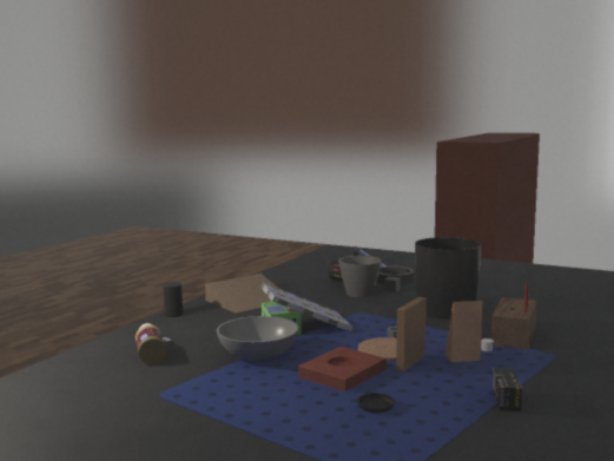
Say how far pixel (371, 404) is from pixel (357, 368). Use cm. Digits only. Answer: 9.7
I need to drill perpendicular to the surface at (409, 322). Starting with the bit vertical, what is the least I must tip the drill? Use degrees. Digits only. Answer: 90
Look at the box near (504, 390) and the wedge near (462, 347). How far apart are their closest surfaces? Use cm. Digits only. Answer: 11.8
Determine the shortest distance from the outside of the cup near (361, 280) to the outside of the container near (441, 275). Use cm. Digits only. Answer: 10.6
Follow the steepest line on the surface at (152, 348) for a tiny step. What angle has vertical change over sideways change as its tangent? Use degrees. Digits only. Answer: 90
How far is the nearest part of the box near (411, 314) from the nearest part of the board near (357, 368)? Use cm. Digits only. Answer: 1.6
